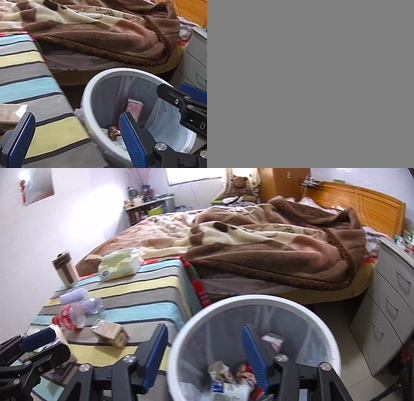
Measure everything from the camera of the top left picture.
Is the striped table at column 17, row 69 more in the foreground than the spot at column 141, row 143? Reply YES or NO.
NO
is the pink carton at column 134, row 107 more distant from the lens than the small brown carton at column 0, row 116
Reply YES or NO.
YES
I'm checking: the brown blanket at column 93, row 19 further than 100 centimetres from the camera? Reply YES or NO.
NO
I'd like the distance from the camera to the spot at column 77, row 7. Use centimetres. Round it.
85 centimetres
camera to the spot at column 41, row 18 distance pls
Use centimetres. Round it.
59 centimetres
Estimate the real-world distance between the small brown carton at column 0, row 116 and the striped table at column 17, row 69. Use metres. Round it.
0.14 metres
